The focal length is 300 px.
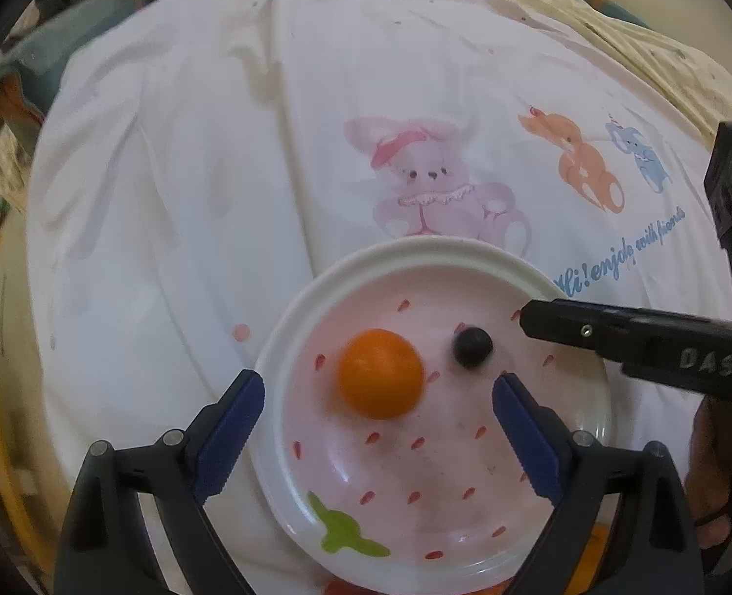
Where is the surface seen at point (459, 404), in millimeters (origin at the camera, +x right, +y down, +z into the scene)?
(52, 60, 157)

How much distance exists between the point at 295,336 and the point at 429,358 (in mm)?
75

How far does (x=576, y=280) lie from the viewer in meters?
0.179

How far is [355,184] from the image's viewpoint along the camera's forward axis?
195 mm

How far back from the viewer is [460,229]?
19.0 centimetres

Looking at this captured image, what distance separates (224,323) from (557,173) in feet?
0.908

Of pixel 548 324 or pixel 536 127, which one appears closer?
pixel 548 324

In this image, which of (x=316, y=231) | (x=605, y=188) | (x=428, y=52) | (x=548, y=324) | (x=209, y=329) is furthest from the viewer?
(x=428, y=52)

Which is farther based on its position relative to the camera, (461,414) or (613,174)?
(613,174)

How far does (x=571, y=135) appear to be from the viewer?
0.230 m

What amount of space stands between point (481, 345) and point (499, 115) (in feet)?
0.720

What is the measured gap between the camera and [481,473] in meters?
0.140

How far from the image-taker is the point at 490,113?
22.8 cm

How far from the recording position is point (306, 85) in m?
0.219

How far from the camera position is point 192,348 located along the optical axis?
0.467 ft

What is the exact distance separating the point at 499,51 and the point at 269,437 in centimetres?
48.3

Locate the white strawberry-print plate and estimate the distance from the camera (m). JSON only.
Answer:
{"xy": [297, 321], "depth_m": 0.149}

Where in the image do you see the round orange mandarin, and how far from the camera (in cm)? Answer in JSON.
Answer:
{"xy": [381, 373], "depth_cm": 13.1}

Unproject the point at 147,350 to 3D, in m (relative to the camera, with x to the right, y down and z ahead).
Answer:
(-0.123, 0.030, 0.135)
